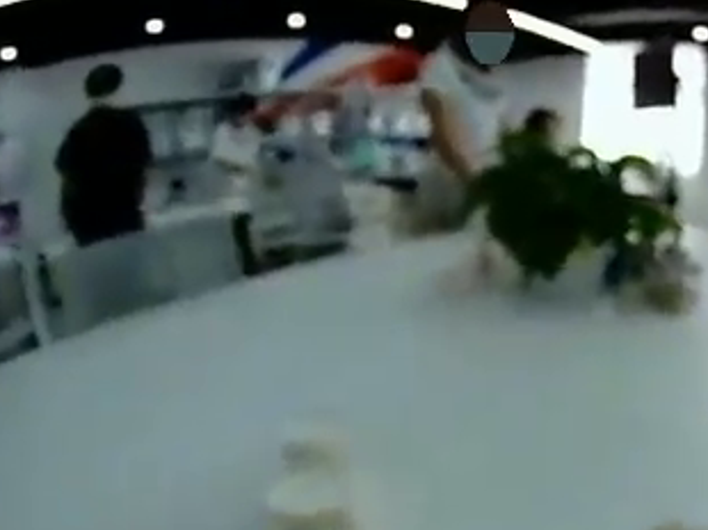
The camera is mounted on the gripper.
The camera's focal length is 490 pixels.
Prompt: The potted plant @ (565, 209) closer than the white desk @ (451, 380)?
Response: no

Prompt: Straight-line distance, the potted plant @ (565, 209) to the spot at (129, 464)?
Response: 72.1 centimeters

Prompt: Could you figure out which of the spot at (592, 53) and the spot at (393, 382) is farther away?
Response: the spot at (592, 53)

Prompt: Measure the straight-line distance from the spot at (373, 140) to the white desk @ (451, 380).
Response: 463.3 centimeters

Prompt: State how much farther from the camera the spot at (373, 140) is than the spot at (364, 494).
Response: 459.1 centimeters

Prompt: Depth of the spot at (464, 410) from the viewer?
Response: 49.7 centimeters

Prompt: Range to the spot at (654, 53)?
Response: 187.3 centimeters

